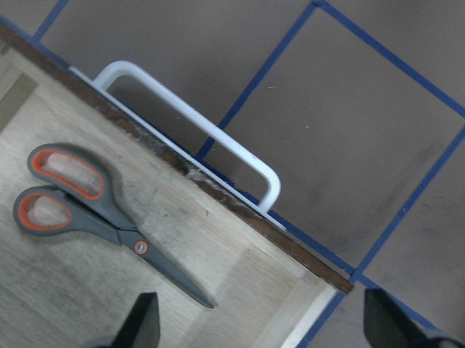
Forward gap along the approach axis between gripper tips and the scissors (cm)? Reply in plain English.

Along the tool axis, the scissors sit beyond the tool tip by 12.7 cm.

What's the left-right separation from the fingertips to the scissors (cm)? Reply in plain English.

The arm's lateral step to align the jaws with the scissors is 14.2 cm to the left.

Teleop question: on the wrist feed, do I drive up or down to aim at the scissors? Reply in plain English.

To be aimed dead at the scissors, I should move in my camera view up.

